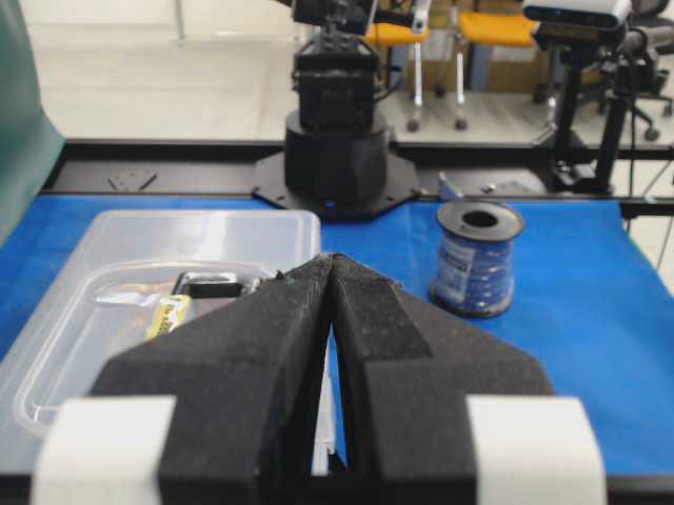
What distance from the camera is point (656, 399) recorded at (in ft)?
0.288

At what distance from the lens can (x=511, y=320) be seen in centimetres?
13.2

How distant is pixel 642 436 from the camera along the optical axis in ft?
0.288

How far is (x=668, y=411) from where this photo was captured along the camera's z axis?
0.287 ft

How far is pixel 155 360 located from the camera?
0.066 metres

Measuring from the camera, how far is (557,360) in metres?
0.110
